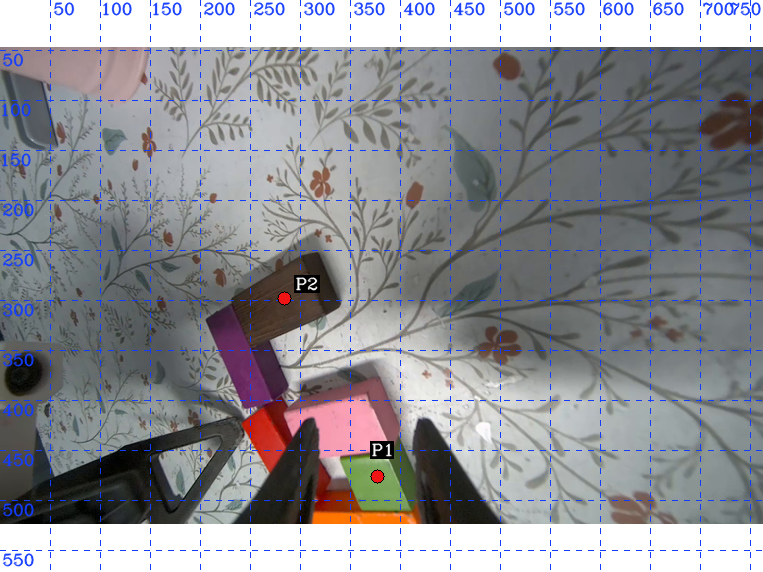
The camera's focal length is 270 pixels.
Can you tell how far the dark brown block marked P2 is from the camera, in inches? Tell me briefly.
It's about 5.3 inches away.
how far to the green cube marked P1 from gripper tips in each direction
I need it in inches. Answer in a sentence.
It needs 0.1 inches to the right, 2.0 inches down and 0.6 inches forward.
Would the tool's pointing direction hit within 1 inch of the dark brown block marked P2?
Nope.
